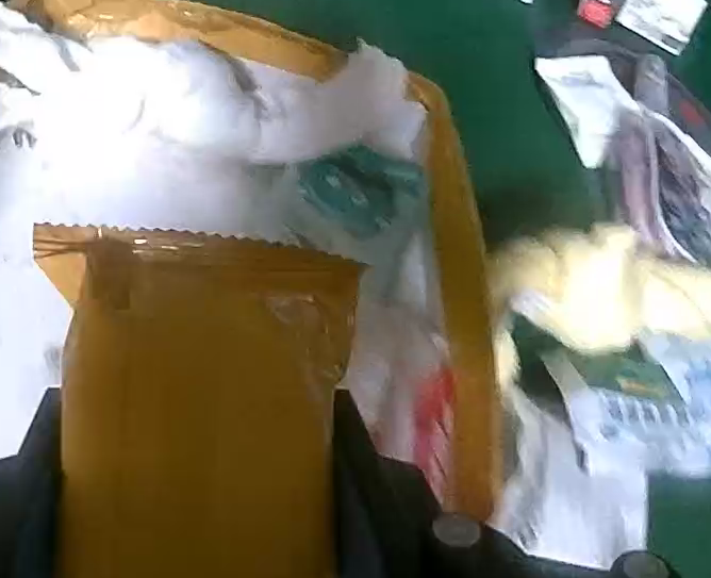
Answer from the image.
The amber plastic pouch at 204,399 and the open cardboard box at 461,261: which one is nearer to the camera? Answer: the amber plastic pouch
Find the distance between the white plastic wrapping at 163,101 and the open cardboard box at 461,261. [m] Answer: 0.12 m
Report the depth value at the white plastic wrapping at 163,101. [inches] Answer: 9 in
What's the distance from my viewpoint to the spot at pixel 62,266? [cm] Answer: 11 cm
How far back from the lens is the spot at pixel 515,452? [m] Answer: 0.19 m
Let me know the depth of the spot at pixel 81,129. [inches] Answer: 9 in
